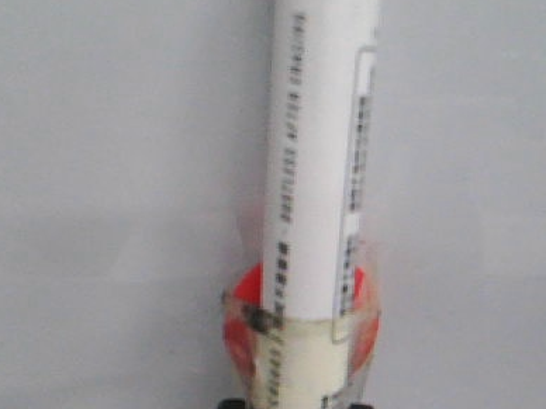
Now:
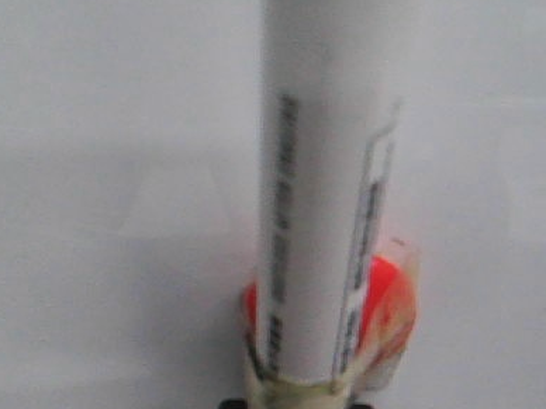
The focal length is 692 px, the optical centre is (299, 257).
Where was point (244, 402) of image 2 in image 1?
on the gripper
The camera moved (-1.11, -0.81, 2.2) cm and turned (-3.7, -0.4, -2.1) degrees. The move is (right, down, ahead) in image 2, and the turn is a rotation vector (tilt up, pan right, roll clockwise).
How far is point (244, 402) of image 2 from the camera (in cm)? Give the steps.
In image 1: it moves with the camera, so can't triangulate
Depth ≈ 11.2 cm
